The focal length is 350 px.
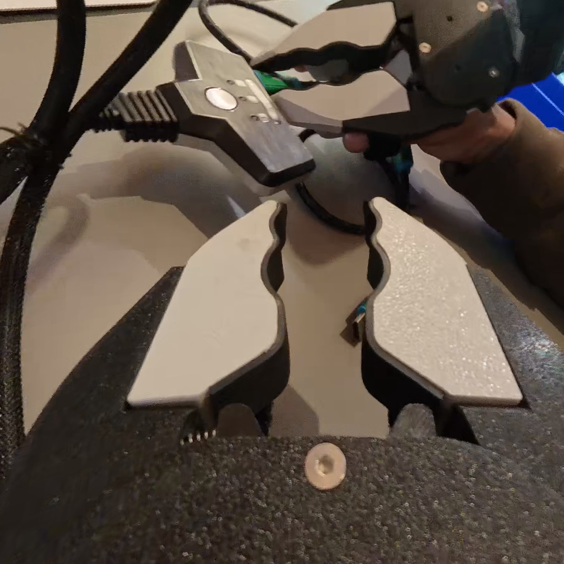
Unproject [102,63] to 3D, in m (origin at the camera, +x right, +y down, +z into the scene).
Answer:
(-0.105, -0.132, 0.204)

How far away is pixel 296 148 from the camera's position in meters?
0.17

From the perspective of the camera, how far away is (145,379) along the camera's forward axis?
73 millimetres

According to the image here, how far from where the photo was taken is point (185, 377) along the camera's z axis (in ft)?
0.24

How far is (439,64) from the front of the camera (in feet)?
0.56

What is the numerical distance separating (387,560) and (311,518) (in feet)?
0.03

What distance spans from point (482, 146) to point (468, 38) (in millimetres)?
84

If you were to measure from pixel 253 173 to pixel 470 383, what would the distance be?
0.408ft

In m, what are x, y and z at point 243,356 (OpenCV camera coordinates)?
(-0.007, 0.014, 0.074)

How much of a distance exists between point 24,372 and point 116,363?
3.13 inches

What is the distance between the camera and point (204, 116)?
152mm

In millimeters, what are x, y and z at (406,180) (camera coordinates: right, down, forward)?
(109, -89, 278)

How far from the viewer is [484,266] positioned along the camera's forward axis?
294 millimetres

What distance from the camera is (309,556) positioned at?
4.7cm

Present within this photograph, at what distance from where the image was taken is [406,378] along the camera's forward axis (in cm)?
6.7

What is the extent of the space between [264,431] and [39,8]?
26.1 centimetres

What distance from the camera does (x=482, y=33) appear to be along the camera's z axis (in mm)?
167

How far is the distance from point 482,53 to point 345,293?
16.1cm
